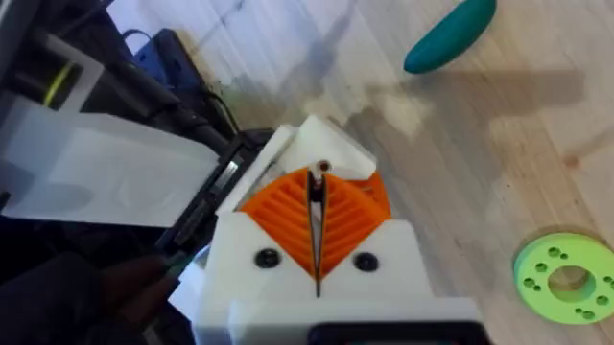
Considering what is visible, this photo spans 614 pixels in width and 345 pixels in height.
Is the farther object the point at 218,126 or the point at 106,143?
the point at 218,126

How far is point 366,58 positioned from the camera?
36.0 cm

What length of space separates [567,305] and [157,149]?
382mm

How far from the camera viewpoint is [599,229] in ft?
1.078

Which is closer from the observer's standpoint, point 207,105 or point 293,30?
point 293,30

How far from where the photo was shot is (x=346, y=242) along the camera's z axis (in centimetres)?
14.6

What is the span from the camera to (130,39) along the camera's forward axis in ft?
1.435

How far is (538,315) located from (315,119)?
1.087 feet

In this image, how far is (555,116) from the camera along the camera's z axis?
0.321 meters

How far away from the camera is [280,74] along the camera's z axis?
390mm

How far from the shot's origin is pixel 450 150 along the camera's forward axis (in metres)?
0.353

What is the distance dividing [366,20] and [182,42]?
0.218m

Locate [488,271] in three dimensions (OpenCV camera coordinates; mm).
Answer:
(186, 109, 366)

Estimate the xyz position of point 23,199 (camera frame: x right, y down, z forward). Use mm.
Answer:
(-125, 14, 152)

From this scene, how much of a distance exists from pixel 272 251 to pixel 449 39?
0.261 m

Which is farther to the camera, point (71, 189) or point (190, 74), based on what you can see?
point (190, 74)

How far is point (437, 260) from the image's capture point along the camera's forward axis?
38.0 cm

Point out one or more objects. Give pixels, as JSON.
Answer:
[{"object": "thin dark screw", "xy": [322, 168]}]
